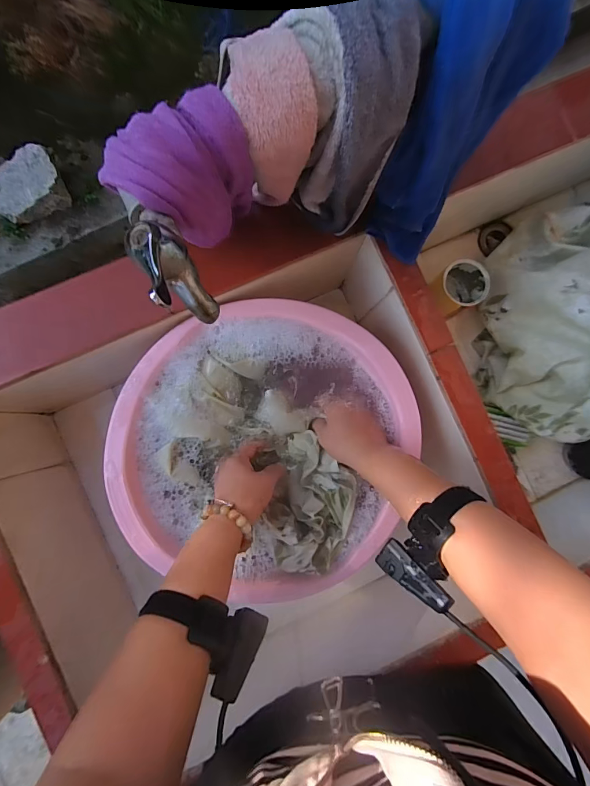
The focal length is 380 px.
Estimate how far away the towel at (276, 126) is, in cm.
28.6
